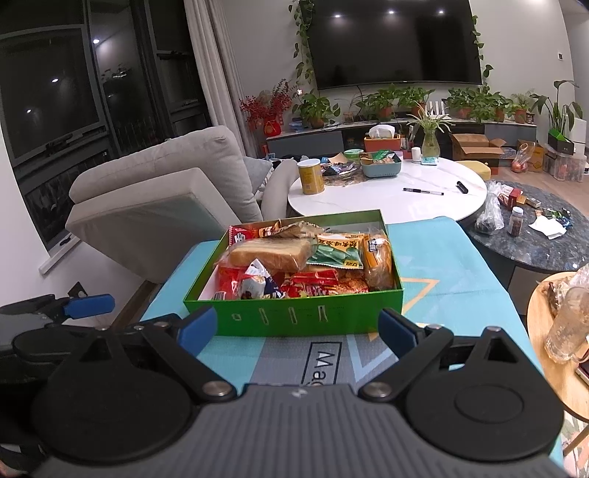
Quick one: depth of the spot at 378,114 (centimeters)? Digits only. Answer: 208.9
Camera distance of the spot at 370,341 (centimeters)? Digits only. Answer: 30.9
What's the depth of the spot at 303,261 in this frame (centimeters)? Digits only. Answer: 35.4
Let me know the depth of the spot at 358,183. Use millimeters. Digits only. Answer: 995
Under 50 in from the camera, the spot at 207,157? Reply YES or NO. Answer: YES
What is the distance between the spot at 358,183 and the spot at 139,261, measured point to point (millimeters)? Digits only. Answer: 827
